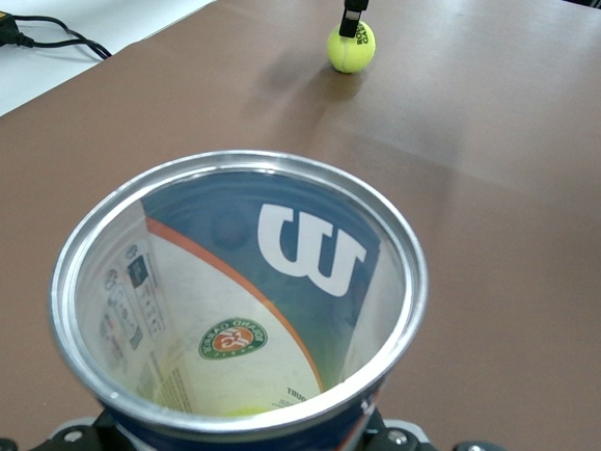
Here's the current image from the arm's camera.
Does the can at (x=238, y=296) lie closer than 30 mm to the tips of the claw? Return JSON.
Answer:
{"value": false}
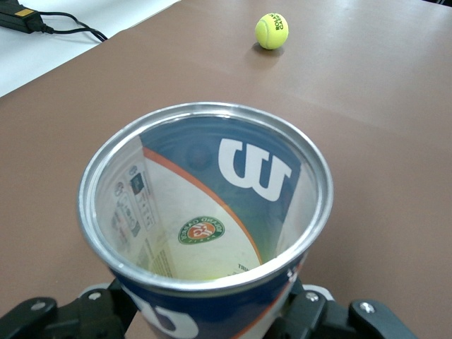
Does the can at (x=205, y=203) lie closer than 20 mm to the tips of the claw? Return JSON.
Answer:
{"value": false}
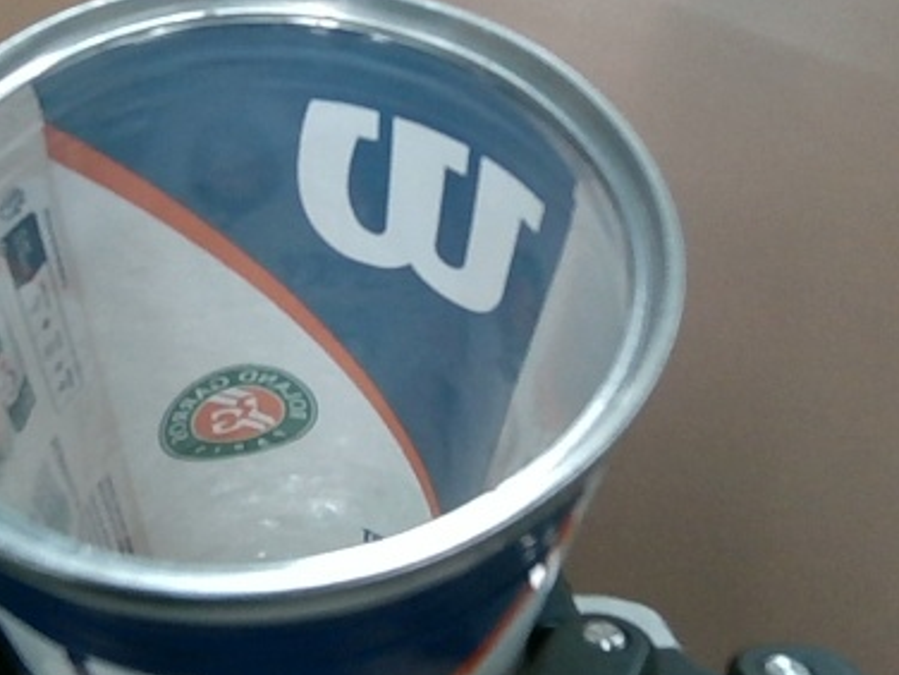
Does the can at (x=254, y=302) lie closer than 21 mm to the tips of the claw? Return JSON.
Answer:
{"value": false}
